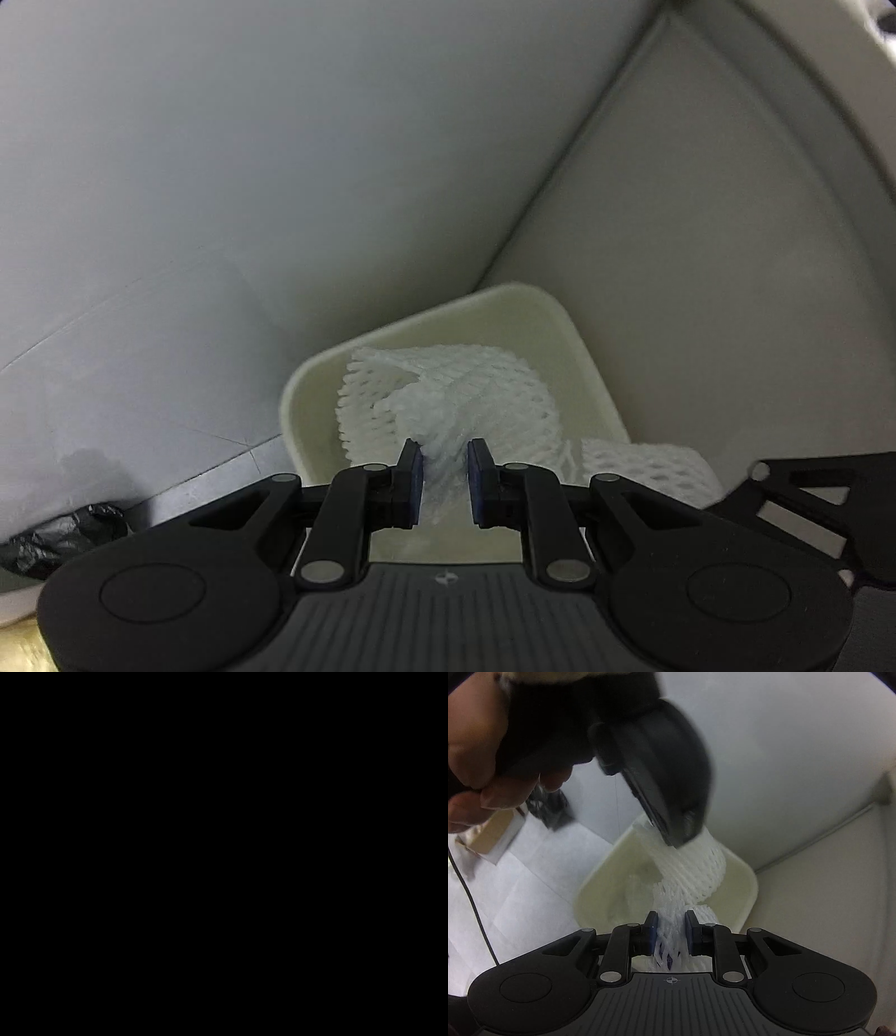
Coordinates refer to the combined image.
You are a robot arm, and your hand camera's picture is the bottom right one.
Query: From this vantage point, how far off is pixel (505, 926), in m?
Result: Pixel (505, 926) sits about 0.543 m away.
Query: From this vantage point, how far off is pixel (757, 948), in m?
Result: Around 0.074 m.
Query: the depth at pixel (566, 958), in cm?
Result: Around 6.3 cm.
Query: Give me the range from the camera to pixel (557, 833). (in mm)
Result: The camera is 659 mm from pixel (557, 833).
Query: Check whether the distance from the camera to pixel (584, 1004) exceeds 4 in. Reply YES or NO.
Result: NO
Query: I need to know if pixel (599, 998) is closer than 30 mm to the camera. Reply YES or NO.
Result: NO
